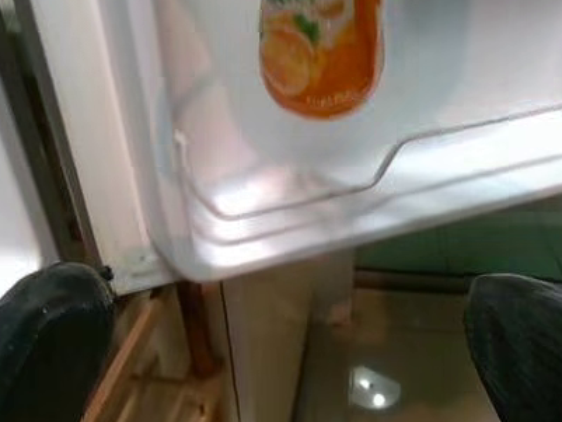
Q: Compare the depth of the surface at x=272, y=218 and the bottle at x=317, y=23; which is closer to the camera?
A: The bottle at x=317, y=23.
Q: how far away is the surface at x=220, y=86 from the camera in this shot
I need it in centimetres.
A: Close to 30.0cm.
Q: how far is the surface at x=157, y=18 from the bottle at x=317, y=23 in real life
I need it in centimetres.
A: About 7.0cm apart.
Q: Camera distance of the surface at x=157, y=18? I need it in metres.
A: About 0.224m.
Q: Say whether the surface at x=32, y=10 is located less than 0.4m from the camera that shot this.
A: Yes
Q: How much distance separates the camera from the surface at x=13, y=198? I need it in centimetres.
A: About 32.5cm.
